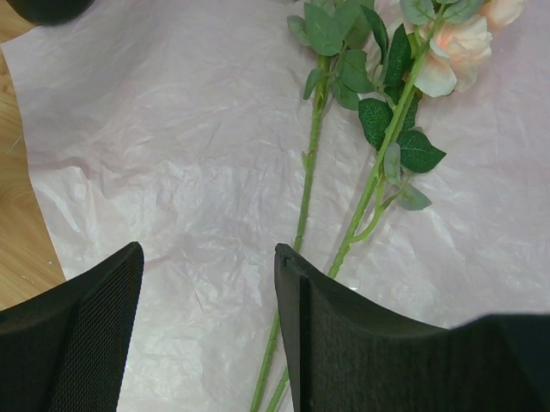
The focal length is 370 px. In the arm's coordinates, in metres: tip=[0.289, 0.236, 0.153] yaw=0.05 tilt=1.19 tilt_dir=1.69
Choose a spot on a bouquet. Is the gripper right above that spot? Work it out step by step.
Bouquet: at (397, 63)
Going straight down, the gripper lands at: (246, 285)
Gap right in the picture ≈ 0.114 m
Gap up in the picture ≈ 0.144 m
Picture right, in the arm's axes = (cos(yaw), sin(yaw)) = (cos(0.05), sin(0.05)) = (0.999, 0.050)
Picture up, in the arm's axes = (-sin(yaw), cos(yaw)) = (-0.050, 0.999)
Move = gap right × picture right + gap up × picture up = 0.114 × (0.999, 0.050) + 0.144 × (-0.050, 0.999) = (0.107, 0.150) m
Target = tip + move = (0.289, 0.236) + (0.107, 0.150) = (0.396, 0.386) m
Distance to move = √(0.107² + 0.150²) = 0.184 m
Lined up (within 0.02 m)? 0.184 ≥ 0.02, so no
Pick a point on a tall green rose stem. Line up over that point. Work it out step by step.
Tall green rose stem: at (375, 184)
Going straight down, the gripper lands at: (246, 285)
Gap right in the picture ≈ 0.093 m
Gap up in the picture ≈ 0.064 m
Picture right, in the arm's axes = (cos(yaw), sin(yaw)) = (cos(0.05), sin(0.05)) = (0.999, 0.050)
Picture up, in the arm's axes = (-sin(yaw), cos(yaw)) = (-0.050, 0.999)
Move = gap right × picture right + gap up × picture up = 0.093 × (0.999, 0.050) + 0.064 × (-0.050, 0.999) = (0.090, 0.069) m
Target = tip + move = (0.289, 0.236) + (0.090, 0.069) = (0.379, 0.305) m
Distance to move = √(0.090² + 0.069²) = 0.113 m
Lined up before the move (within 0.02 m)? 0.113 ≥ 0.02, so no
